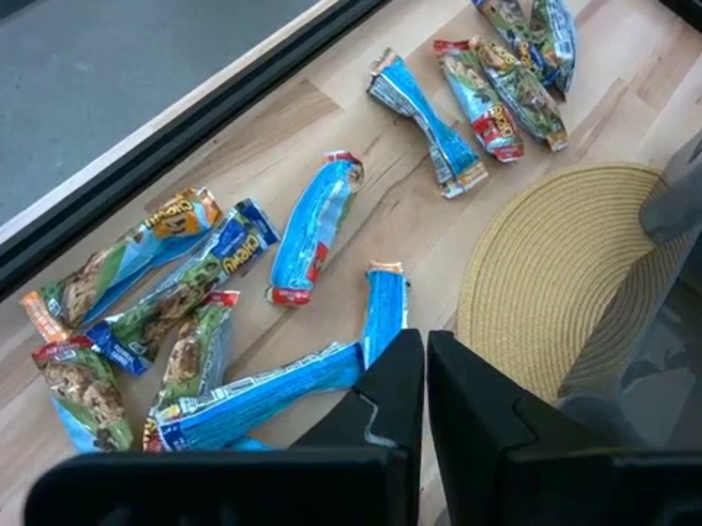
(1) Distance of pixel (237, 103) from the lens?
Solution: Around 37.8 centimetres.
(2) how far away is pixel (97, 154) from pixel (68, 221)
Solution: 106.7 centimetres or so.
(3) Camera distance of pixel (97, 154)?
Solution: 125.0 centimetres.
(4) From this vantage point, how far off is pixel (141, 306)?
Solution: It's 29.9 centimetres away.
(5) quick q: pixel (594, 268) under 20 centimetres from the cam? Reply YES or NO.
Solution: NO
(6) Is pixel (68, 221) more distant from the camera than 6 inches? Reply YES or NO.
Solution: YES
